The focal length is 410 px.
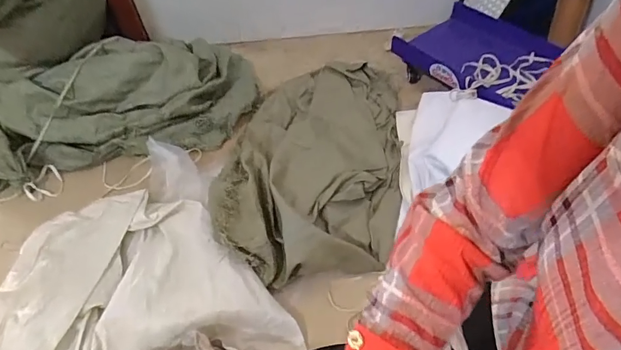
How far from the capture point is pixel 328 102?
114.0 centimetres

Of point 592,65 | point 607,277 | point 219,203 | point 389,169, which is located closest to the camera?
point 607,277

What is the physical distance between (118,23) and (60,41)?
9.23 inches

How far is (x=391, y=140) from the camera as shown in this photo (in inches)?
42.87

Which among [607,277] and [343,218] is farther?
[343,218]

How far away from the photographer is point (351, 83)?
119.2 centimetres

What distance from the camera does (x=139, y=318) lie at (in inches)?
29.44

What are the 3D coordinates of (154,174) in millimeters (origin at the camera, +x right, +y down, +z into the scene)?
(-381, -2, 1010)

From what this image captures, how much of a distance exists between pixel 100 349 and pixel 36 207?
0.451 meters

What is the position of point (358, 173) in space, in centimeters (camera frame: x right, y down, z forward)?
(10.9, -0.3, 93.5)

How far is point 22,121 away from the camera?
1.066m

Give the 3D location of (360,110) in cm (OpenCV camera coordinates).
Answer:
(13.4, -17.5, 111.6)

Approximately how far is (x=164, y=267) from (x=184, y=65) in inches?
21.25

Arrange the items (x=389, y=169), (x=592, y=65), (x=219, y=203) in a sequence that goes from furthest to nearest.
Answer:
1. (x=389, y=169)
2. (x=219, y=203)
3. (x=592, y=65)

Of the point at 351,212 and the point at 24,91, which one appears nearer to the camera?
the point at 351,212

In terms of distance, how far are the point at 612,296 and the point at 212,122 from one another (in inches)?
40.56

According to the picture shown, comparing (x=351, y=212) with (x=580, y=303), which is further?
(x=351, y=212)

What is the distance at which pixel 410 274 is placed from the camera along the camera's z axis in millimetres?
306

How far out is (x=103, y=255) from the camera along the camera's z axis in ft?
2.812

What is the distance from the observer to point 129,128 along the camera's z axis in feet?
3.470

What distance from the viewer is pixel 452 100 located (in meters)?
1.068

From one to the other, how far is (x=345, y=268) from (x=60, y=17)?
997 mm

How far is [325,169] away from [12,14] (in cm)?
85.0
